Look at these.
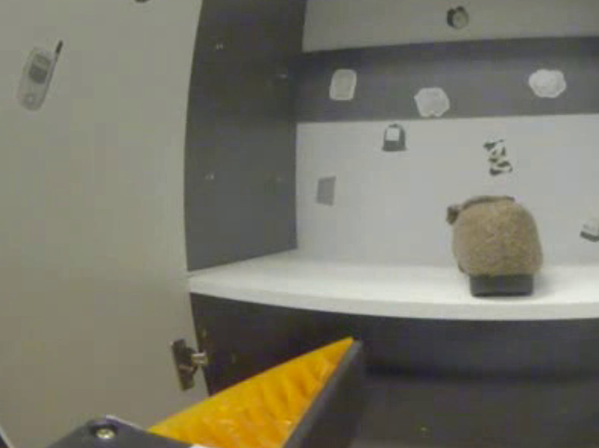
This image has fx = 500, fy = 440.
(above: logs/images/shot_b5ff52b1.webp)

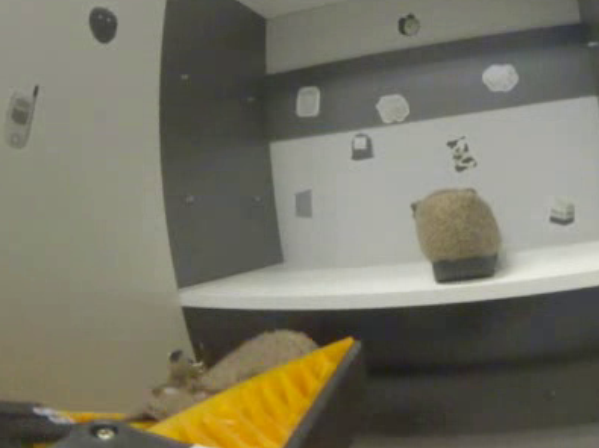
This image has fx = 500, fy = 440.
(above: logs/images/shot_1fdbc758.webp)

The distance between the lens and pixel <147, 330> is 47 cm.
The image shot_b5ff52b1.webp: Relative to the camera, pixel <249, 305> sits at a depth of 60 cm.
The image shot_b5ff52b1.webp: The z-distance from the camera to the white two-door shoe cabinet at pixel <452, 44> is 62 cm.
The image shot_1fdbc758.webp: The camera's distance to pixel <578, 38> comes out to 55 cm.
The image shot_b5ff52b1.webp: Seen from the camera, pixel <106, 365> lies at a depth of 39 cm.
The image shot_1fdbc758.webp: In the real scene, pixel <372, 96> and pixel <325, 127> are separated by 9 cm, point to point.
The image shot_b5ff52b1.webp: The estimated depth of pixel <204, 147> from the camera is 54 cm.
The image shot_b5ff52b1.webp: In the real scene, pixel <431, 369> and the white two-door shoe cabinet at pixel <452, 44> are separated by 53 cm, point to point.
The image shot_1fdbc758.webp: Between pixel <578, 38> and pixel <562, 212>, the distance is 29 cm.
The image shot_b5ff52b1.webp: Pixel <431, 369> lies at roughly 64 cm from the camera.
